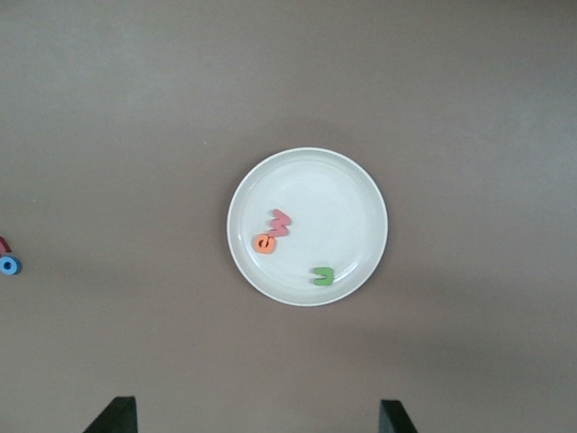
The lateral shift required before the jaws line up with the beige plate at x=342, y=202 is 3.2 in right.
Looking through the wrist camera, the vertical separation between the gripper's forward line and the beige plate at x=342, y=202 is 3.4 in up.
